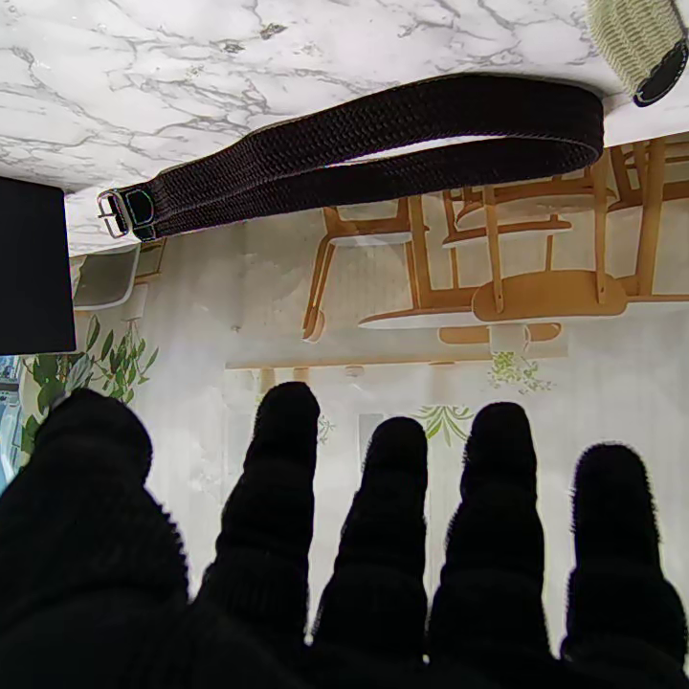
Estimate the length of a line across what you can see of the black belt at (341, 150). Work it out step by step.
Real size ≈ 37.1 cm
Edges: (135, 184), (602, 109)
Size in the image = √((602 - 135)² + (184 - 109)²) = 473 px
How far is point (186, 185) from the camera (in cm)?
43.0
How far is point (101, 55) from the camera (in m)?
0.255
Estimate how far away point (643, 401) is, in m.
0.603
